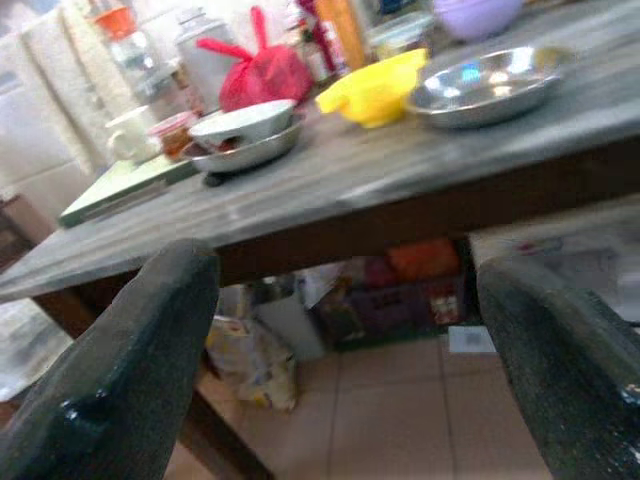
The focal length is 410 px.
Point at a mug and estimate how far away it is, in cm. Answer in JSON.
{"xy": [130, 142], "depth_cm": 74.5}
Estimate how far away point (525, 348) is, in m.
0.080
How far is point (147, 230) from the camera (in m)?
0.510
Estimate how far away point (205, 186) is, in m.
0.568
